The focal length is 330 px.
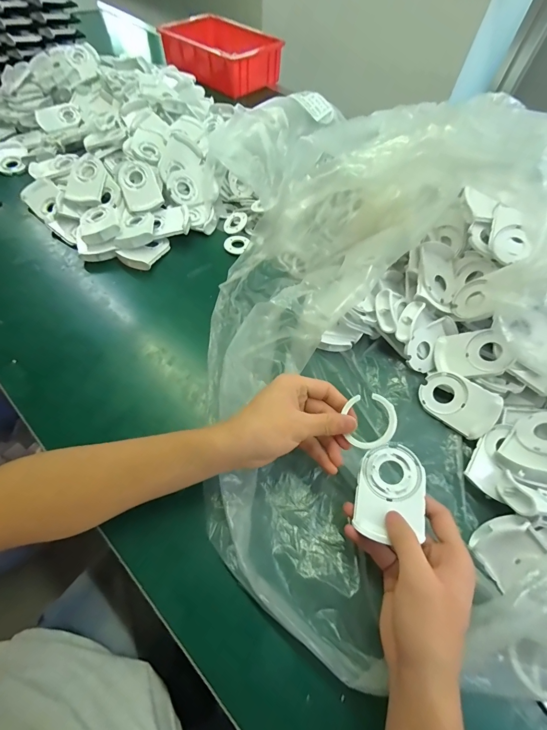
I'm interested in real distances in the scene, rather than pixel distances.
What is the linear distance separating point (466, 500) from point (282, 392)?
23.2 centimetres

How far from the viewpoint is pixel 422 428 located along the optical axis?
0.396 m

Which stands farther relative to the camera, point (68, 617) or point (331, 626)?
point (68, 617)

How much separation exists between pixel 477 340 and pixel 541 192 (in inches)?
6.55

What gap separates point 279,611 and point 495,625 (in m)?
0.173

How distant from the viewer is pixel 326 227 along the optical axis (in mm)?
498

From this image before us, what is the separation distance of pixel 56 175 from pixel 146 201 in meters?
0.198

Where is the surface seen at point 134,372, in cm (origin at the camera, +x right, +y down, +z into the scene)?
(-17.4, 0.9, 41.2)

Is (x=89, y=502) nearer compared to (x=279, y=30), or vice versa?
(x=89, y=502)

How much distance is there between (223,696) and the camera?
25.6cm

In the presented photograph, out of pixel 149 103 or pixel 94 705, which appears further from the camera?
pixel 149 103

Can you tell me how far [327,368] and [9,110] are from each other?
86.6 centimetres

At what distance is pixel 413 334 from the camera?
0.411 m

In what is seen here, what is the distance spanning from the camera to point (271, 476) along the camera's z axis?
0.347 metres

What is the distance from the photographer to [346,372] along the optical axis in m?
0.431

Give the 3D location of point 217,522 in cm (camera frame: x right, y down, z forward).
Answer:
(-5.5, 15.3, 32.0)

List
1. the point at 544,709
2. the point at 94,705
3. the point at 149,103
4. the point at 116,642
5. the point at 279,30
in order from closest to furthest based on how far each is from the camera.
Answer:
the point at 544,709 < the point at 94,705 < the point at 116,642 < the point at 149,103 < the point at 279,30

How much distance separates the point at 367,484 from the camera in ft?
0.991

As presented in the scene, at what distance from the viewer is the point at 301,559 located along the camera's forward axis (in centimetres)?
30.4

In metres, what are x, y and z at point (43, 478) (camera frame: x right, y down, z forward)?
(-0.189, 0.093, 0.270)

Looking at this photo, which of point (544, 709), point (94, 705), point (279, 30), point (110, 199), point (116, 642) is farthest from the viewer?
point (279, 30)

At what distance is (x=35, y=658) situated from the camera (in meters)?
0.355

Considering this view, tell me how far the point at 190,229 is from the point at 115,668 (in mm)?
589
